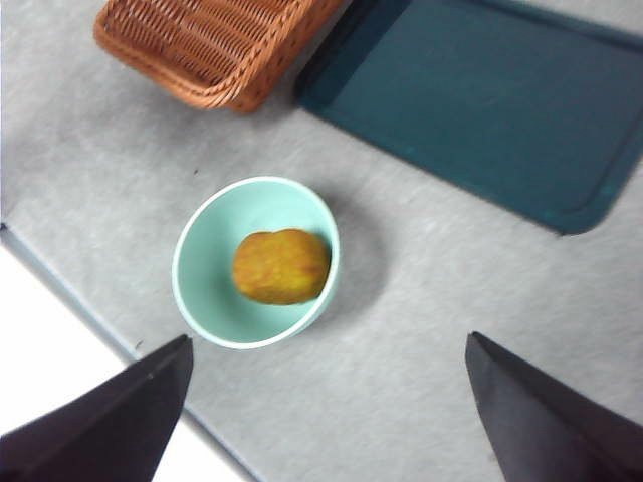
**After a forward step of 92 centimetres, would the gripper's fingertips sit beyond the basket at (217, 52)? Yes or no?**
Yes

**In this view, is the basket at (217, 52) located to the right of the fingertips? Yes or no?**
No

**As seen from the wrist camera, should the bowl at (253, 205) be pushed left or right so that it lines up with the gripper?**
Right

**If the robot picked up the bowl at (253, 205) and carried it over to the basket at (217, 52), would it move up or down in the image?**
Up

